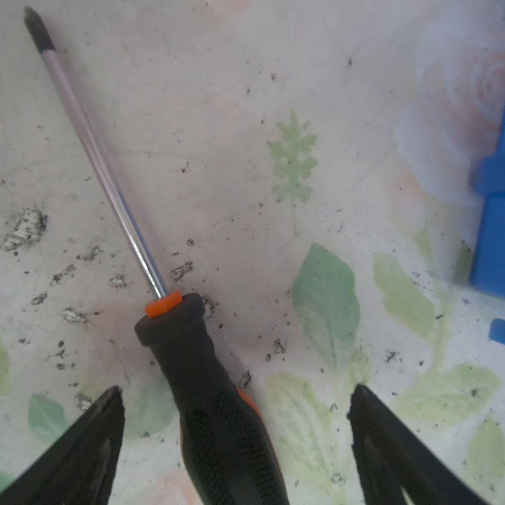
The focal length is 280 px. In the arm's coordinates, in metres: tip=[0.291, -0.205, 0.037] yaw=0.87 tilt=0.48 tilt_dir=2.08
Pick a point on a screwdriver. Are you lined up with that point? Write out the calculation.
Screwdriver: pixel (212, 394)
Going straight down, the gripper lands at: (234, 400)
Gap right in the picture ~ -0.008 m
Gap up in the picture ~ 0.002 m
Picture right, in the arm's axes = (cos(yaw), sin(yaw)) = (cos(0.87), sin(0.87)) = (0.645, 0.764)
Picture up, in the arm's axes = (-sin(yaw), cos(yaw)) = (-0.764, 0.645)
Move = gap right * picture right + gap up * picture up = -0.008 * (0.645, 0.764) + 0.002 * (-0.764, 0.645) = (-0.007, -0.005) m
Goal = tip + move = (0.291, -0.205) + (-0.007, -0.005) = (0.284, -0.210) m
Length of the move = sqrt((-0.007)**2 + (-0.005)**2) = 0.009 m
Lined up (within 0.02 m)? 0.009 < 0.02, so yes
